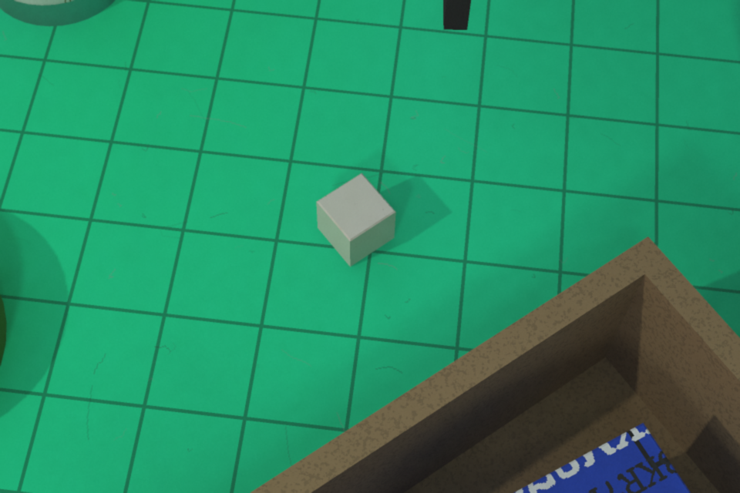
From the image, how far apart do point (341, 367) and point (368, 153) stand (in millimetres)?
101

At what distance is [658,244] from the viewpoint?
50.2 centimetres

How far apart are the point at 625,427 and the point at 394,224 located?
12.2 cm

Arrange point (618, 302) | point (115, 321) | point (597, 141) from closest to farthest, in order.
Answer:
point (618, 302)
point (115, 321)
point (597, 141)

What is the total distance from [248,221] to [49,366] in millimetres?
100

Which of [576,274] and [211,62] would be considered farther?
[211,62]

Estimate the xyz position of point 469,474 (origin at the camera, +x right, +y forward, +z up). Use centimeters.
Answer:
(3.7, 45.1, -8.5)

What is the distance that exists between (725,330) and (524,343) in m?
0.068

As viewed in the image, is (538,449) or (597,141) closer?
(538,449)

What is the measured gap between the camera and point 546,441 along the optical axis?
0.457 meters

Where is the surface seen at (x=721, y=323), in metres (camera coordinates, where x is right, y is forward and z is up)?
(0.118, 0.402, -0.026)

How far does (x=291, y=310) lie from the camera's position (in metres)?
0.485

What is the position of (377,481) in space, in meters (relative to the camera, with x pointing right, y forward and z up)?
(0.002, 0.411, -0.081)

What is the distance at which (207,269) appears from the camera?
0.493 metres

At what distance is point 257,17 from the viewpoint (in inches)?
21.90

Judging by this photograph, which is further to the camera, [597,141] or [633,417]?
[597,141]

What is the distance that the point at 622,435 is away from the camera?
15.30 inches

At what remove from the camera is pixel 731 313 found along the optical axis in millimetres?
487

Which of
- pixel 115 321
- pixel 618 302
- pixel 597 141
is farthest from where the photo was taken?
pixel 597 141

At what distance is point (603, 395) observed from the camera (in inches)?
18.36

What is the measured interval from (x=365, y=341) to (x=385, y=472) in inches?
3.21

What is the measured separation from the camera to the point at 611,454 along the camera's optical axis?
1.264 feet
